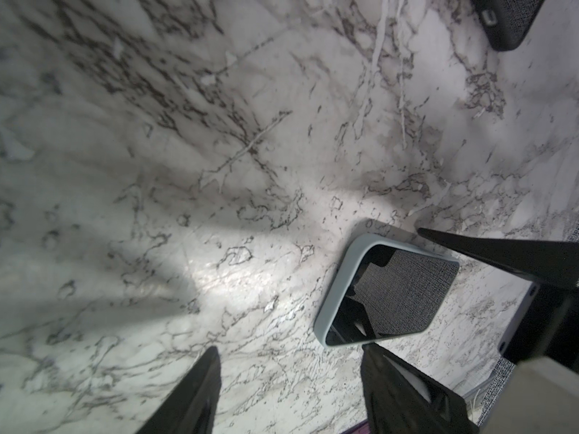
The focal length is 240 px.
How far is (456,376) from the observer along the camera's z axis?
1.321 ft

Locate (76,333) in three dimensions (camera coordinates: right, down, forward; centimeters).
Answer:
(-7.5, 3.9, 8.4)

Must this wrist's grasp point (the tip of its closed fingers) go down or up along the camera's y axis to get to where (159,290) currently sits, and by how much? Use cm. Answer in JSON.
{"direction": "up", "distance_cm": 2.6}

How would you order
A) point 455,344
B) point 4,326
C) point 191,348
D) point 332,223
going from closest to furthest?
point 4,326 < point 191,348 < point 332,223 < point 455,344

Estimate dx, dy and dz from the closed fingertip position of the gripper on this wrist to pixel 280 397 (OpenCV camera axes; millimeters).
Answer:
(-5, 61, 68)

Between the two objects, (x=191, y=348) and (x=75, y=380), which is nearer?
(x=75, y=380)

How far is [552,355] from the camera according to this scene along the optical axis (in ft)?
0.455

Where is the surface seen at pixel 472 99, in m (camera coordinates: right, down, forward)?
(0.121, -0.073, 0.162)

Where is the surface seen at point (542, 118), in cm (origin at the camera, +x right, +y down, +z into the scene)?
(23.8, -8.7, 23.0)

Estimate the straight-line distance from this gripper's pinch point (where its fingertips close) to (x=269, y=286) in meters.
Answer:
0.038

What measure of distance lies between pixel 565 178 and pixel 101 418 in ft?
1.767

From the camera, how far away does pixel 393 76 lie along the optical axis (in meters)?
0.121

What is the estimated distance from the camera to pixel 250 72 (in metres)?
0.087

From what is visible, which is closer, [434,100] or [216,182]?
[216,182]

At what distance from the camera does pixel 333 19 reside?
0.096 meters

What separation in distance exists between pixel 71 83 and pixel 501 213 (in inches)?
13.56

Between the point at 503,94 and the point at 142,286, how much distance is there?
0.255 metres

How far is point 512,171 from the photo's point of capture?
235 mm

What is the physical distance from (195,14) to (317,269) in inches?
4.53

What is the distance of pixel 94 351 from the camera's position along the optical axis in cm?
9.0

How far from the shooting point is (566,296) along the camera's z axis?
0.463 ft

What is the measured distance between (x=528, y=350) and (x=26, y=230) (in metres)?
0.247

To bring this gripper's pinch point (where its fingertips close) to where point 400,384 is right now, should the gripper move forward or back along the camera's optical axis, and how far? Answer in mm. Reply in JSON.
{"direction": "back", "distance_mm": 21}

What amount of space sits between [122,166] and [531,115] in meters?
0.306

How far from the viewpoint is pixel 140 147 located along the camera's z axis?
0.077 metres

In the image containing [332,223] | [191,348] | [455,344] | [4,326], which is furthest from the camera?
[455,344]

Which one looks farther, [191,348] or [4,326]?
[191,348]
